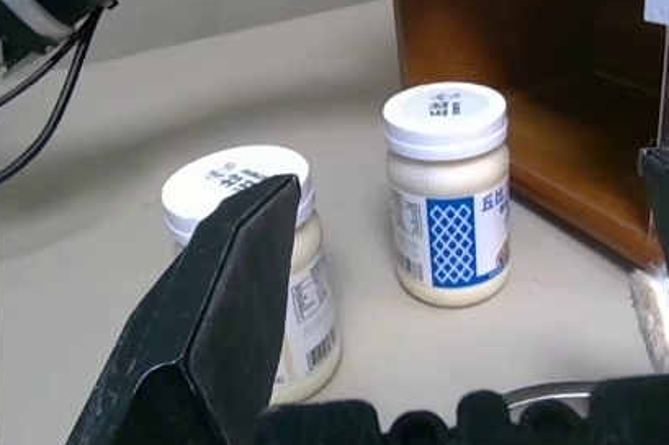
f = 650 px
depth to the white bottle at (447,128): 26.3 centimetres.
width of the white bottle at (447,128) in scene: 5.0 centimetres.
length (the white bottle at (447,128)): 9.9 centimetres.
